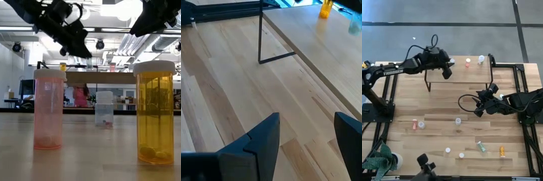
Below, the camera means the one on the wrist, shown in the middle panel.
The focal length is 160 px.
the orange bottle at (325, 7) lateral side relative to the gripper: Right.
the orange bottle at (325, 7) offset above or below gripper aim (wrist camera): 10 cm up.
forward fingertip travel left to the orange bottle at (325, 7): 32 cm.
